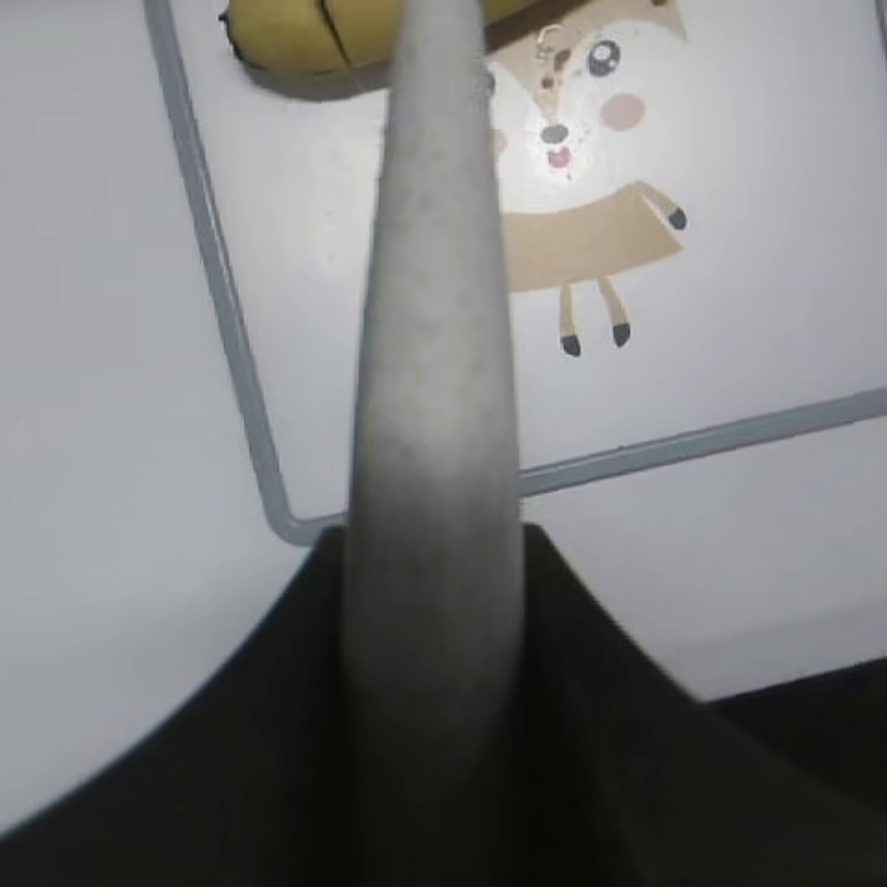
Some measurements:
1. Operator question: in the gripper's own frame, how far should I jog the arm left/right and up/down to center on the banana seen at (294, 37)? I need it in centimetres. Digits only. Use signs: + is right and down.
(-3.5, -6.2)
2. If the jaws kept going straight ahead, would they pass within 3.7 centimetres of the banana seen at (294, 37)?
no
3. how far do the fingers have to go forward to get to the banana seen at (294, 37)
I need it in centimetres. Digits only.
17.5
